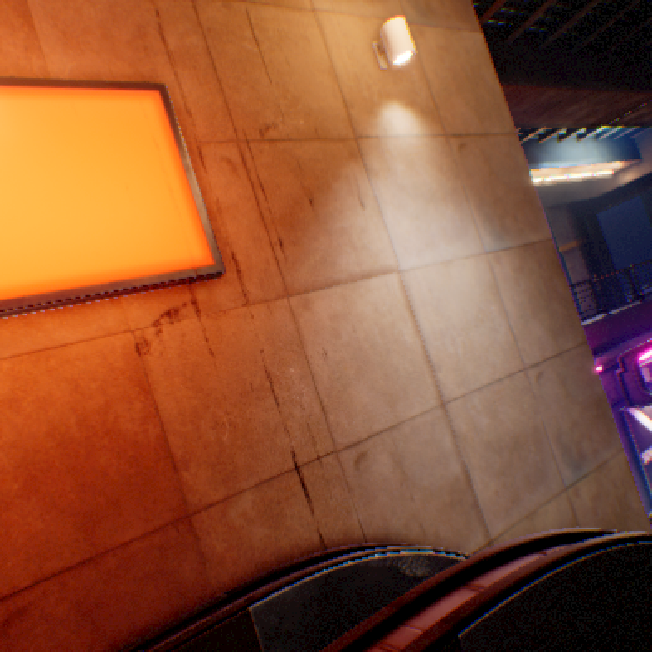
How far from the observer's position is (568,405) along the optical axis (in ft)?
22.9

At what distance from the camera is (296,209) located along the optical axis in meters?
5.24

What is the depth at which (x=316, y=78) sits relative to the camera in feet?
19.2

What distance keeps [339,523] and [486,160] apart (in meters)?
5.08

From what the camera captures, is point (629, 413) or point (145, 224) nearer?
point (145, 224)

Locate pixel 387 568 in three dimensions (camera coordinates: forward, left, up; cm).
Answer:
(419, -48, -196)

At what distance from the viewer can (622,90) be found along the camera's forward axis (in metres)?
19.1

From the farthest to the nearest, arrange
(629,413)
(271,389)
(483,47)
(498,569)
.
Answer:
(629,413) → (483,47) → (271,389) → (498,569)

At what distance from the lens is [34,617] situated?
10.3 ft

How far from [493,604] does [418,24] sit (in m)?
7.04

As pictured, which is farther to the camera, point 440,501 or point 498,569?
point 440,501

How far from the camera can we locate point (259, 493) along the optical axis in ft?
14.0

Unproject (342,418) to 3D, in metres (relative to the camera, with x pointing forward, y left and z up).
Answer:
(4.93, -0.14, -0.88)

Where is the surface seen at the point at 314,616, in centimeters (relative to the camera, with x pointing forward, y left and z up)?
(372, 9, -212)

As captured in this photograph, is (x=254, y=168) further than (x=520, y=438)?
No

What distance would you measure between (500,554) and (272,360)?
257 centimetres

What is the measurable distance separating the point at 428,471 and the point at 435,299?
6.23ft

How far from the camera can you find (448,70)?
23.9 feet

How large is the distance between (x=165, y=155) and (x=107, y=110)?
53cm

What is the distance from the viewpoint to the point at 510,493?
19.6 feet

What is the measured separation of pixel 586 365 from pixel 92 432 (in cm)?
640

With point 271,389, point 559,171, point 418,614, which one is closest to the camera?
point 418,614

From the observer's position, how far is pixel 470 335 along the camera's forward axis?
6.24 m
